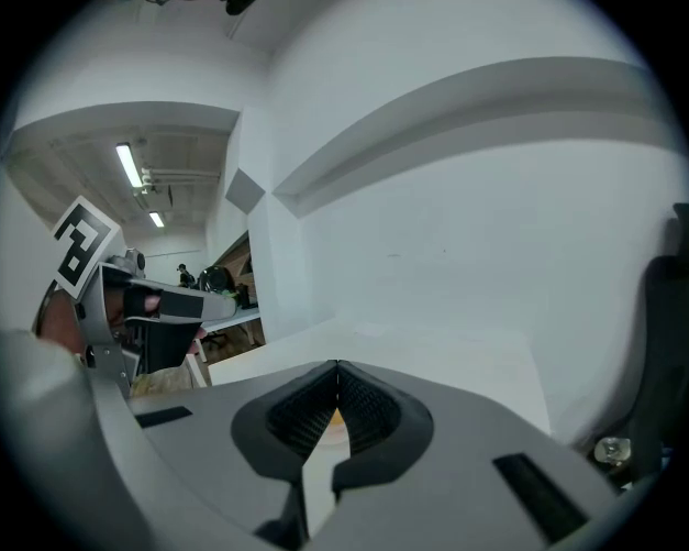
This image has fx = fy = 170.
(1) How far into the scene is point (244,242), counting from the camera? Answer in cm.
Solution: 174.7 centimetres
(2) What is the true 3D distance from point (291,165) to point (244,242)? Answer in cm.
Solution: 143.8 centimetres
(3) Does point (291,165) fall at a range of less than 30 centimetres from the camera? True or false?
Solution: false
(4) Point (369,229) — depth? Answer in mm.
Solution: 617 millimetres
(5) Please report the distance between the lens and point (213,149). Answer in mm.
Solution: 1767 millimetres
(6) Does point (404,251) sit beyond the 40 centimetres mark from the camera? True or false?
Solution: true
